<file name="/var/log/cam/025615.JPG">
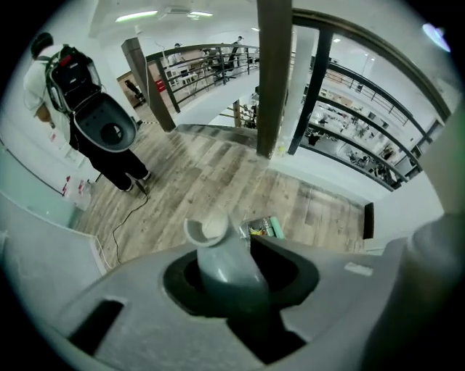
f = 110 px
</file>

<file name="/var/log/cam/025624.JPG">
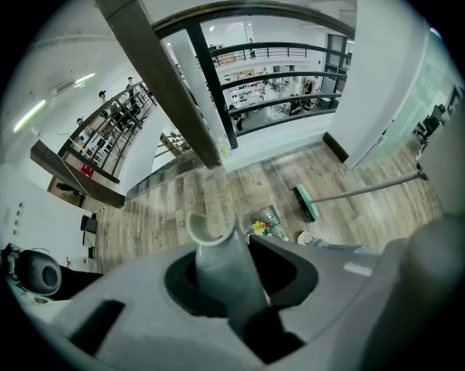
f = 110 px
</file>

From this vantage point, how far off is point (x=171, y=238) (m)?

About 0.766 m

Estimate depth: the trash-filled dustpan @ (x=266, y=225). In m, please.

About 0.675 m

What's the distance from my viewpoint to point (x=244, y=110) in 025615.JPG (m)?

About 3.566 m

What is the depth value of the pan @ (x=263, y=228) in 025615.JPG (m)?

About 0.657 m

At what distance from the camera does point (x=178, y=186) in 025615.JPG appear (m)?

About 0.909 m

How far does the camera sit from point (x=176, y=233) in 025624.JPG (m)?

About 0.777 m

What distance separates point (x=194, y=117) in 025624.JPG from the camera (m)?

About 0.543 m

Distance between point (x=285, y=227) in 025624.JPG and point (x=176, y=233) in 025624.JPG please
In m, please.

About 0.819 m

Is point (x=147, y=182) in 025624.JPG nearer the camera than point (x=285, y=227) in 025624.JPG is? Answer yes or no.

No

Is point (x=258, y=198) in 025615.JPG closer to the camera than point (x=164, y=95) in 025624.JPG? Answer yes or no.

No

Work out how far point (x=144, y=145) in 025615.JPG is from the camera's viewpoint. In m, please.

About 1.336 m

